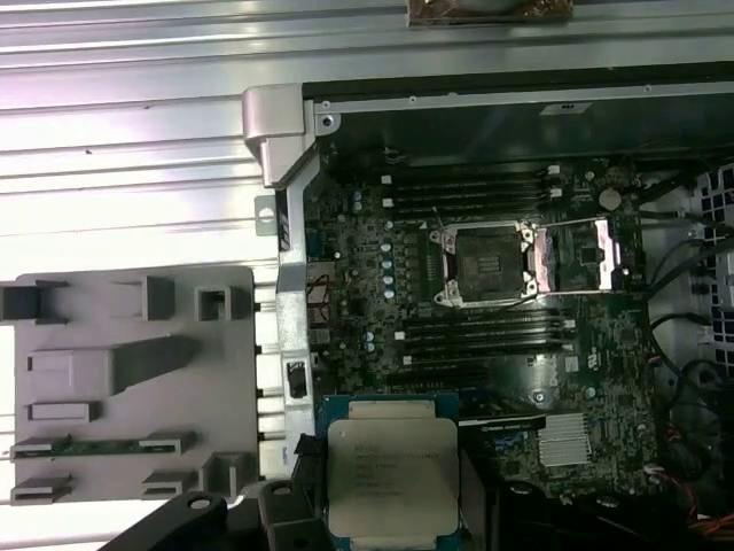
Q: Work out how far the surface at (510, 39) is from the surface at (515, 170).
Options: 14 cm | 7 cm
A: 14 cm
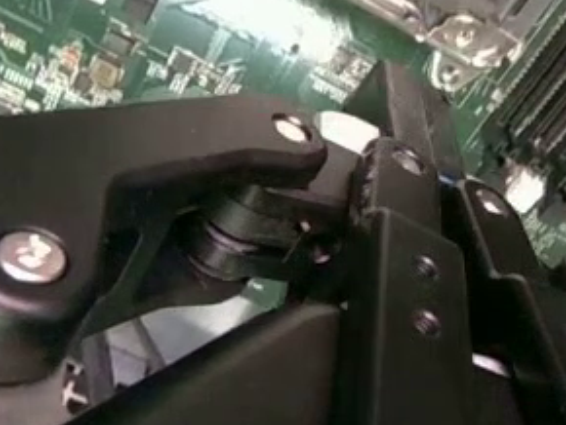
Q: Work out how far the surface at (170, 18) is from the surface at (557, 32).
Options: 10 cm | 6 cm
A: 10 cm
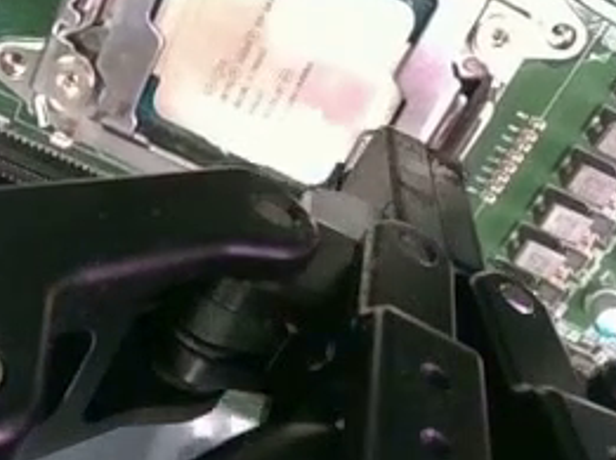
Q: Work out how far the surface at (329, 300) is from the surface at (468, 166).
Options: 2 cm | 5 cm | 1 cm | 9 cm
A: 9 cm
